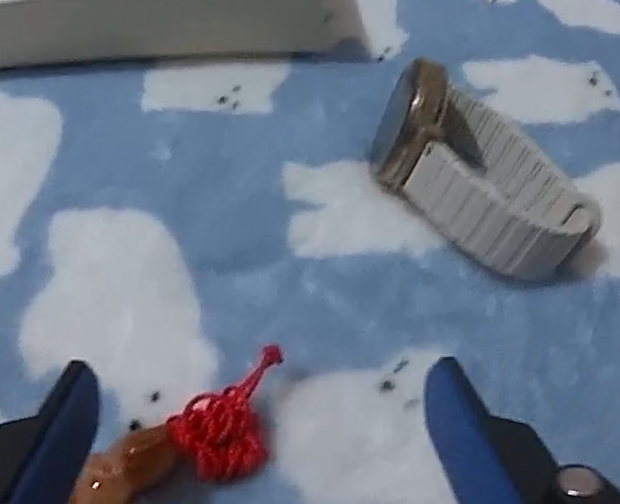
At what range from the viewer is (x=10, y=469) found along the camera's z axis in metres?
0.073

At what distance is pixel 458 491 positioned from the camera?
0.318 feet

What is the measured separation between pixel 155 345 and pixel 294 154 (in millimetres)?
82

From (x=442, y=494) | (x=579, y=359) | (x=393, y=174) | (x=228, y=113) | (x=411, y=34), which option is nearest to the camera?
(x=442, y=494)

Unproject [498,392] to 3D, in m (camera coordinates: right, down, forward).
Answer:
(0.052, 0.039, 0.150)

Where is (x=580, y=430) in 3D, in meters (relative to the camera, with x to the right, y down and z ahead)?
(0.076, 0.050, 0.144)

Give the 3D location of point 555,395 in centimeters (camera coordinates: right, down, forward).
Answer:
(6.9, 4.1, 14.9)

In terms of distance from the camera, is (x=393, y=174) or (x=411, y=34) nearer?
(x=393, y=174)

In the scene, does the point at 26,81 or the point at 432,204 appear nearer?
the point at 432,204

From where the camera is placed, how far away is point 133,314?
155mm

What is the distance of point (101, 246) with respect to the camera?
6.58 inches

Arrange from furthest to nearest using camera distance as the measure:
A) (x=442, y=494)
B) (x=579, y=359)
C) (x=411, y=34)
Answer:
(x=411, y=34), (x=579, y=359), (x=442, y=494)

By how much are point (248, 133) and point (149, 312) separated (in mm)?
77

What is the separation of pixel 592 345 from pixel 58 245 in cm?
16.5

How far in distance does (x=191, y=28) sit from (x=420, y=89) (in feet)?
0.318

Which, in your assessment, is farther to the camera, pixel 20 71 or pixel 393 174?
pixel 20 71

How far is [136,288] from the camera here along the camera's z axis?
0.160m

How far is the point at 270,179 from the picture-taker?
188 millimetres

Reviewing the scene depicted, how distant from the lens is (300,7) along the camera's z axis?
207 millimetres

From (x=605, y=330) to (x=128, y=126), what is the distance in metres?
0.175

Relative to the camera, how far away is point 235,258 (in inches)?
6.66

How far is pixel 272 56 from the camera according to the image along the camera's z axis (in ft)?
0.741

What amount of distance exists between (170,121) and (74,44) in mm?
56
